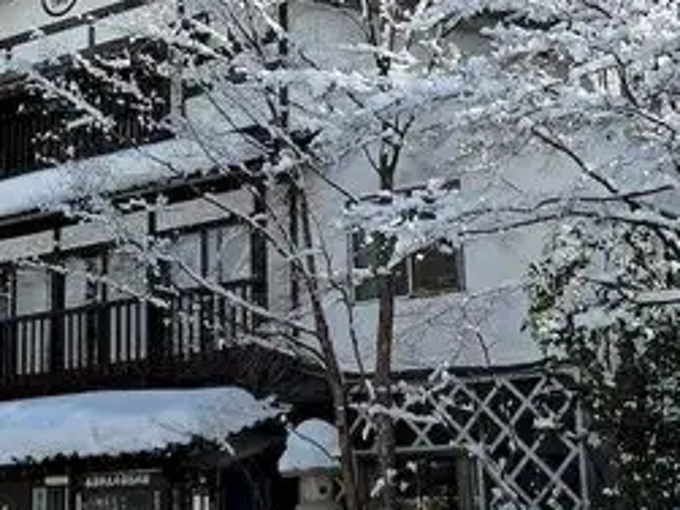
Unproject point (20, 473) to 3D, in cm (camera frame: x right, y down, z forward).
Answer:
(-440, 300, 1922)

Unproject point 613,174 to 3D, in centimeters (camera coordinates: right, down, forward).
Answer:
(286, -85, 1495)

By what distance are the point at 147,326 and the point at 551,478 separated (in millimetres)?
5700

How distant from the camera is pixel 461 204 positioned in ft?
43.8

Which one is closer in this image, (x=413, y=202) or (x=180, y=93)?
(x=413, y=202)

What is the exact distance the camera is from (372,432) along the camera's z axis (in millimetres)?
17916

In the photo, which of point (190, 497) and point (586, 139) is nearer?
point (586, 139)

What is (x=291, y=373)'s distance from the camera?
59.9 ft

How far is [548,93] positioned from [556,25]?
767 mm

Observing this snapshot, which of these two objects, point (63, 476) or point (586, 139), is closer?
point (586, 139)

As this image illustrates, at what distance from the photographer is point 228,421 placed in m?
17.2

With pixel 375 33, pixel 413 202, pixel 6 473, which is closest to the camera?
pixel 413 202

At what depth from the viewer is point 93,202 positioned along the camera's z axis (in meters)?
17.0

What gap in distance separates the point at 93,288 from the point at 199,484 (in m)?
3.52

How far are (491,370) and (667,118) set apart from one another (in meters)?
5.38

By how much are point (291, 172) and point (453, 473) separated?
445 cm

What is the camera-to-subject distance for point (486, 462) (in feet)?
46.8

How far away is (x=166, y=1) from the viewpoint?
18054 mm

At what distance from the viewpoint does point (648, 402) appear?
15178 mm

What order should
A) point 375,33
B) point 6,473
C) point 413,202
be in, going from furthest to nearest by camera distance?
point 6,473
point 375,33
point 413,202

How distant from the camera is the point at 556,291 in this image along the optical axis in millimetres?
15753

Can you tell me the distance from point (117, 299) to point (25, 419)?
259 cm

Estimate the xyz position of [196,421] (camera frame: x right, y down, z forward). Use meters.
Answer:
(-1.71, 1.97, 16.68)
